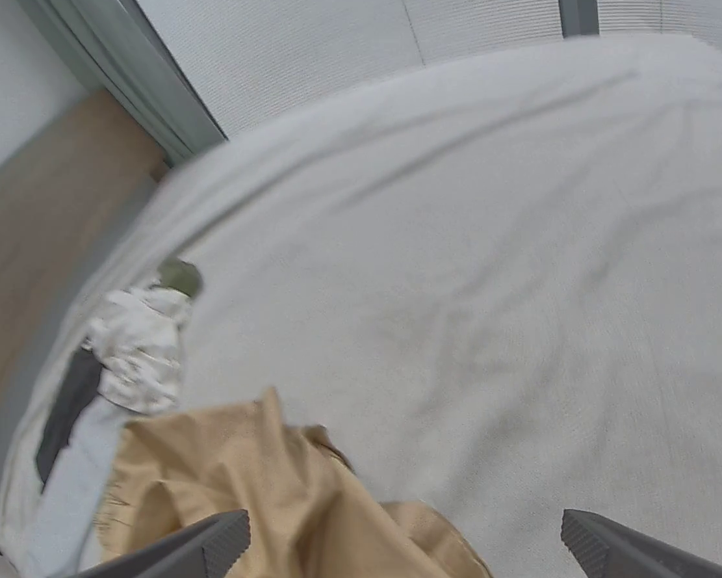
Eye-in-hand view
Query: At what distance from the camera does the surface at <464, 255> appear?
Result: approx. 36.0 centimeters
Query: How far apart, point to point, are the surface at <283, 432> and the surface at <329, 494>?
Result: approx. 6.4 centimeters
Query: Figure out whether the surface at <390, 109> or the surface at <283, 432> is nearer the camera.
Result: the surface at <283, 432>
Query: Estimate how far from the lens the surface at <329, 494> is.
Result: approx. 20.0 centimeters
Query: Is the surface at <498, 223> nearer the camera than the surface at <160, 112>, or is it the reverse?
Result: the surface at <498, 223>
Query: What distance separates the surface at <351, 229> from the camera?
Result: approx. 48.1 centimeters
